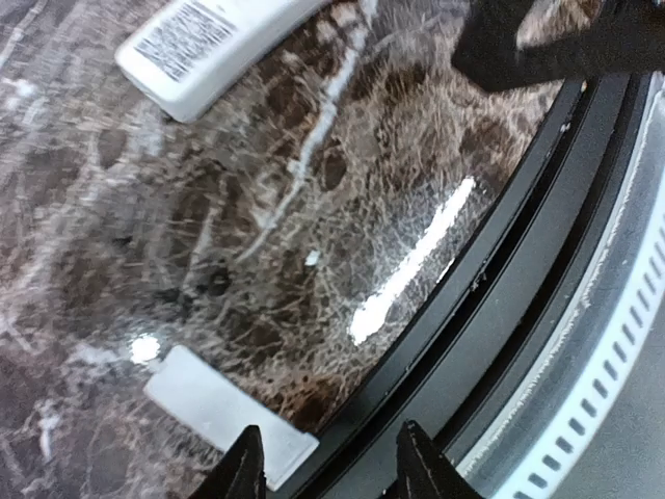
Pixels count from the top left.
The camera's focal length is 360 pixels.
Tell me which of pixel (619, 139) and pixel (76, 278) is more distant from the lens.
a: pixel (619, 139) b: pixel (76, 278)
a: pixel (619, 139)

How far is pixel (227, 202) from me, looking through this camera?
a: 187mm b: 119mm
b: 119mm

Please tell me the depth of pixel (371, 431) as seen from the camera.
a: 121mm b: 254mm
a: 121mm

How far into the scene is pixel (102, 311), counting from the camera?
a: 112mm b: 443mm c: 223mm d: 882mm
a: 112mm

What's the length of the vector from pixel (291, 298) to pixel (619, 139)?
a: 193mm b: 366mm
a: 193mm

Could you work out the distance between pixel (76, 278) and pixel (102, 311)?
17mm.

